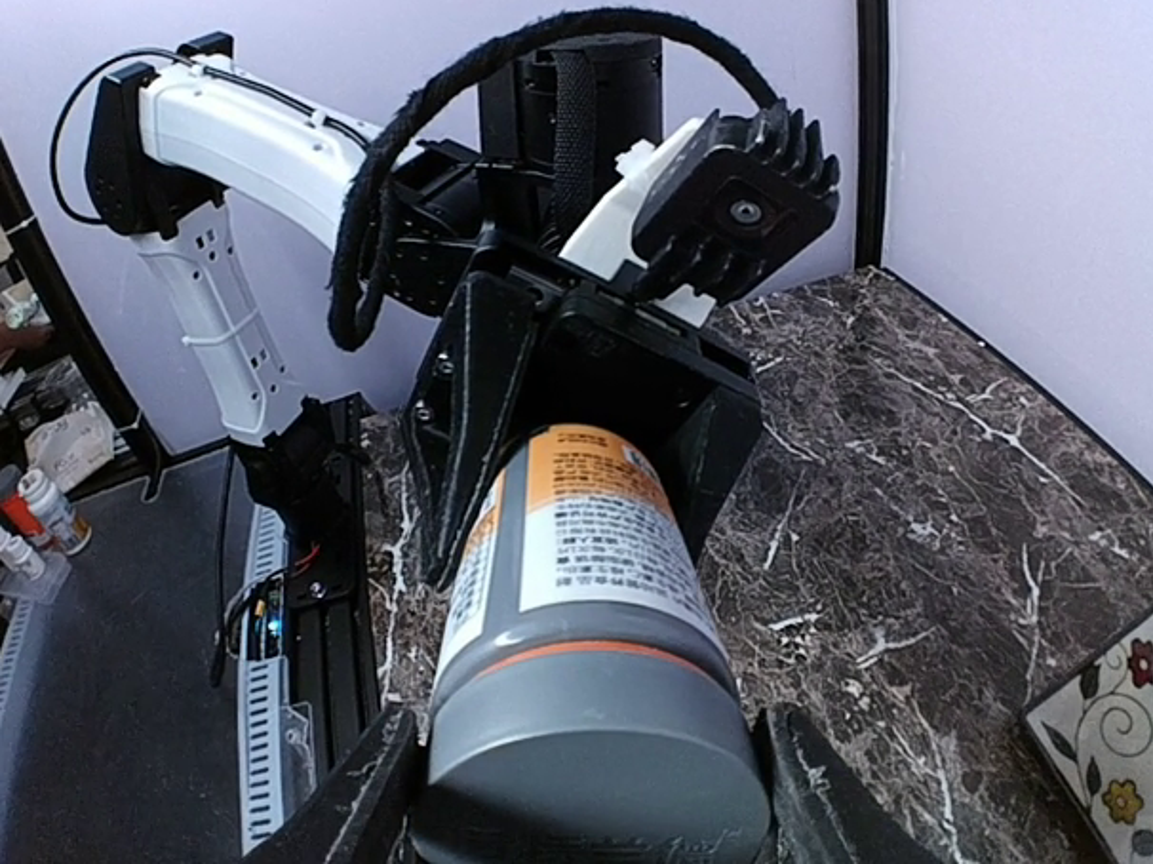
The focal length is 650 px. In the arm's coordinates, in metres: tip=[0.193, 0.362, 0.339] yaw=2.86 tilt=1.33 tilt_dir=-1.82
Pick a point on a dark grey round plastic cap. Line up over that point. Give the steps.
Dark grey round plastic cap: pixel (590, 754)
Spot straight below the gripper: (593, 739)
Error right in the picture ≈ 0.002 m
Error up in the picture ≈ -0.011 m
Picture right, in the arm's axes = (cos(yaw), sin(yaw)) = (cos(2.86), sin(2.86)) = (-0.961, 0.278)
Picture up, in the arm's axes = (-sin(yaw), cos(yaw)) = (-0.278, -0.961)
Move = error right × picture right + error up × picture up = 0.002 × (-0.961, 0.278) + (-0.011) × (-0.278, -0.961) = (0.001, 0.011) m
New position = tip + move = (0.193, 0.362) + (0.001, 0.011) = (0.194, 0.373) m
Length of the move = √(0.001² + 0.011²) = 0.011 m
Lined up before moving (within 0.02 m)? 0.011 < 0.02, so yes
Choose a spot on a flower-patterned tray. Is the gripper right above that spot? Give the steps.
Flower-patterned tray: pixel (1096, 748)
Spot straight below the gripper: (593, 739)
Error right in the picture ≈ 0.301 m
Error up in the picture ≈ 0.053 m
Picture right, in the arm's axes = (cos(yaw), sin(yaw)) = (cos(2.86), sin(2.86)) = (-0.961, 0.278)
Picture up, in the arm's axes = (-sin(yaw), cos(yaw)) = (-0.278, -0.961)
Move = error right × picture right + error up × picture up = 0.301 × (-0.961, 0.278) + 0.053 × (-0.278, -0.961) = (-0.304, 0.033) m
New position = tip + move = (0.193, 0.362) + (-0.304, 0.033) = (-0.111, 0.395) m
Length of the move = √((-0.304)² + 0.033²) = 0.306 m
Lined up (within 0.02 m)? 0.306 ≥ 0.02, so no
